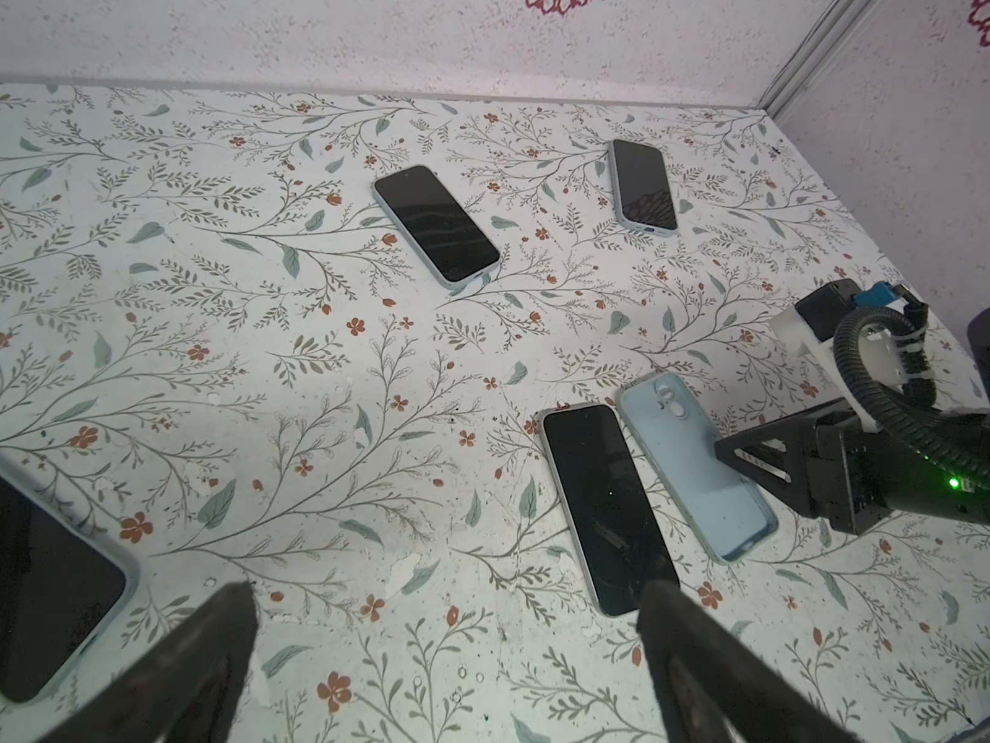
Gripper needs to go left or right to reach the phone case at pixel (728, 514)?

Right.

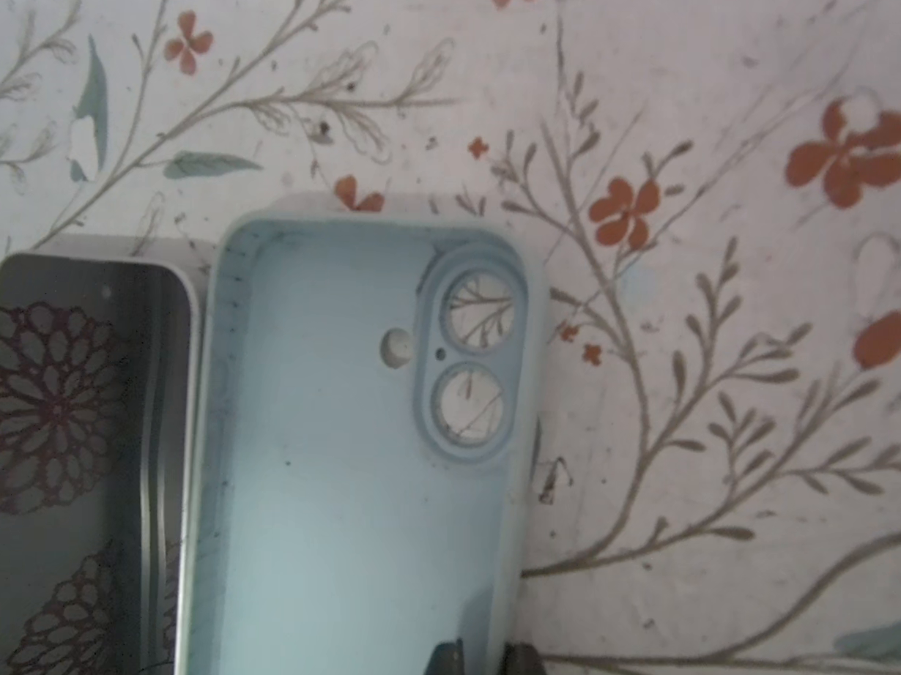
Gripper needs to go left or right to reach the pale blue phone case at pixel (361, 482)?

Left.

